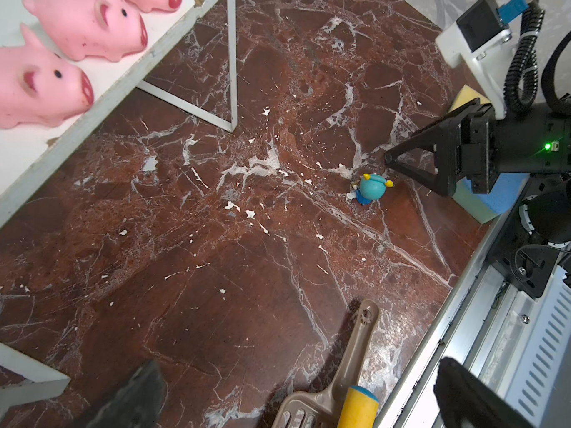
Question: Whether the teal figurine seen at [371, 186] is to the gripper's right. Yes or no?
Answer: Yes.

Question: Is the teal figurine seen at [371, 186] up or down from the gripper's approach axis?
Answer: down

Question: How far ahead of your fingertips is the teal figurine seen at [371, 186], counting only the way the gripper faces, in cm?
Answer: 24.1

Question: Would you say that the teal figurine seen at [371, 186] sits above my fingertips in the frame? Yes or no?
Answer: Yes.

